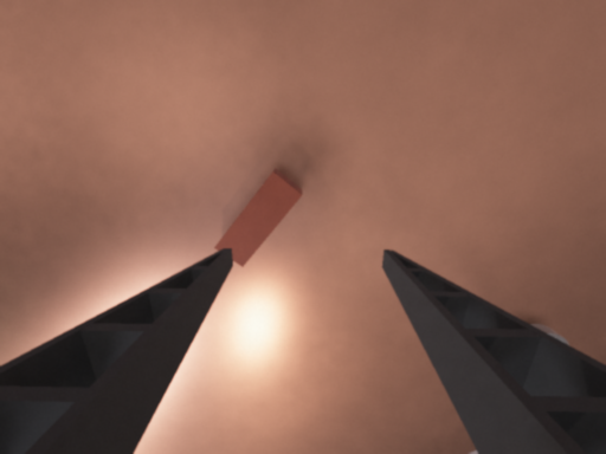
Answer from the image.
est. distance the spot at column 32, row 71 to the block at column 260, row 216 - 23.8 centimeters
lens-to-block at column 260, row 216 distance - 24.1 centimeters
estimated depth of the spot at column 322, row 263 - 29.1 centimeters
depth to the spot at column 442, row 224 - 27.9 centimeters
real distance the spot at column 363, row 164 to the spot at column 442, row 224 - 11.3 centimeters
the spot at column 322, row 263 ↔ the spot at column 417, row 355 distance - 19.4 centimeters
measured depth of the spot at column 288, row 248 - 28.4 centimeters
